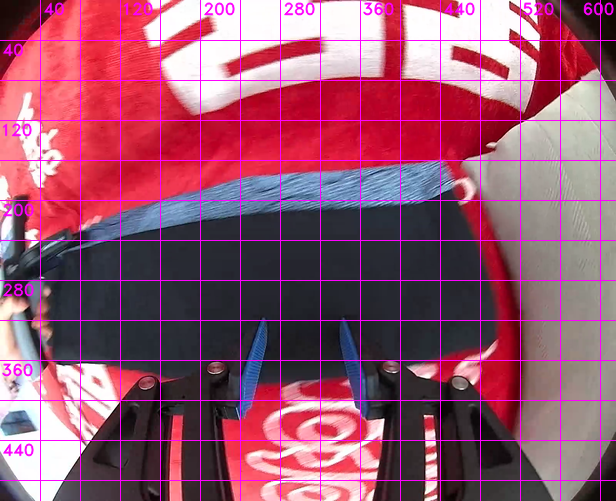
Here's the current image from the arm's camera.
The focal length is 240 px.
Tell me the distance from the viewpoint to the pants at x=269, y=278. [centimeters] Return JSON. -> {"answer_cm": 17}
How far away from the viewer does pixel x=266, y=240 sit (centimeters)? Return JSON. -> {"answer_cm": 18}
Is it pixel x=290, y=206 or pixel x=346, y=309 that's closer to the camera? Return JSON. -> {"answer": "pixel x=346, y=309"}
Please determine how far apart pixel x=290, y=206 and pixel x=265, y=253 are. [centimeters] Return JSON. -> {"answer_cm": 4}
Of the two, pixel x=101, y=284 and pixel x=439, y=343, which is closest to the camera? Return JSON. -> {"answer": "pixel x=439, y=343"}
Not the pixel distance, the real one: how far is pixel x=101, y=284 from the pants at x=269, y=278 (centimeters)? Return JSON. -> {"answer_cm": 21}
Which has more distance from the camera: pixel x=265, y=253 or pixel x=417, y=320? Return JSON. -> {"answer": "pixel x=265, y=253"}
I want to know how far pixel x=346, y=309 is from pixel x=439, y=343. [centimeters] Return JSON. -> {"answer_cm": 7}
